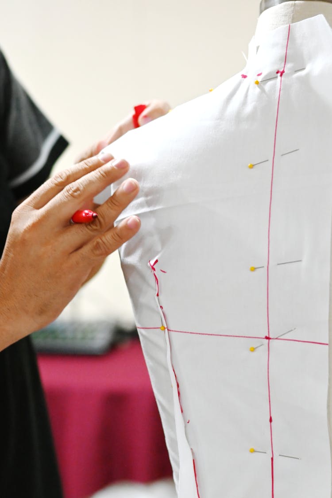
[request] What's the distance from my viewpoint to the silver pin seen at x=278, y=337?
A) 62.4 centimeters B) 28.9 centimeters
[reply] A)
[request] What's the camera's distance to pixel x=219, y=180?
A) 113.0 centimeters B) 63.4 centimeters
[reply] B)
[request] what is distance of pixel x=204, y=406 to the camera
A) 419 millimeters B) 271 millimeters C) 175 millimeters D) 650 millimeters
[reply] D)
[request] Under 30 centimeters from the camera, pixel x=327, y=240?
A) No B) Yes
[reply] A)
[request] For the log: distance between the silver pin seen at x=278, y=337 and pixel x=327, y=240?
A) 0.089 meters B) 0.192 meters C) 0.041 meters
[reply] A)
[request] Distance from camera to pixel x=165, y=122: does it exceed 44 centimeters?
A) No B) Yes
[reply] B)
